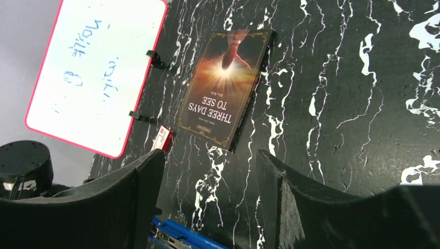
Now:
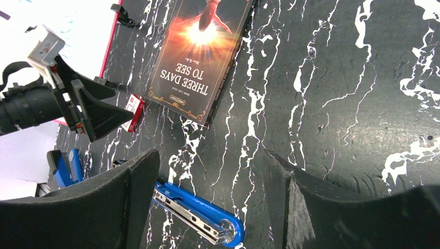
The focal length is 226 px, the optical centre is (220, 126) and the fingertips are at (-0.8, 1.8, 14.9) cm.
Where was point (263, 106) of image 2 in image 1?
[282, 130]
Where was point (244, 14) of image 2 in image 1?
[261, 52]
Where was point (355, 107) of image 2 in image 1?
[367, 126]
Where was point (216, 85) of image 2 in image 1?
[239, 114]
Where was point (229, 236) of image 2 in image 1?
out of view
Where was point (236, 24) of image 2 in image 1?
[255, 61]
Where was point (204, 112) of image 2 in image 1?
[228, 138]
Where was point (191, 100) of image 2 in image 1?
[216, 128]
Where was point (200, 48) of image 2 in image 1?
[223, 83]
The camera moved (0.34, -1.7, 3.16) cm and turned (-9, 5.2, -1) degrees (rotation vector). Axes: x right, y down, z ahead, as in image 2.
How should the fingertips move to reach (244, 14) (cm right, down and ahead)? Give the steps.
In image 1: (261, 52)
Lens distortion: small
Without the rotation = (261, 52) rotated by (9, -5.2, 1) degrees = (244, 12)
Disparity in y = 12 - 14 = -2 px, too small to triangulate
Estimated depth ≈ 31.1 cm
Right of the camera ≈ 3.4 cm
Down from the camera ≈ -15.6 cm
Offset = (right, down, depth) - fingertips = (3.4, -15.6, 31.1) - (-0.8, 1.8, 14.9) = (4.2, -17.4, 16.2) cm
Is that point where the fingertips would close? no
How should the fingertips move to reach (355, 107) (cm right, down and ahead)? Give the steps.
In image 1: (367, 126)
Lens distortion: small
Without the rotation = (367, 126) rotated by (9, -5.2, 1) degrees = (341, 93)
Disparity in x = 341 - 355 = -14 px
Pixels from centre = 341 - 220 = 121 px
Depth = (focal length * move right - pixels from centre * move ahead) / disparity = (226 * 0.34 - 121 * 3.16) / (-14) = (76.84 - 382.36) / (-14) = -305.52 / (-14) = 21.8 cm
Right of the camera ≈ 13.2 cm
Down from the camera ≈ -1.9 cm
Offset = (right, down, depth) - fingertips = (13.2, -1.9, 21.8) - (-0.8, 1.8, 14.9) = (14.0, -3.7, 6.9) cm
Is that point where the fingertips would close? no
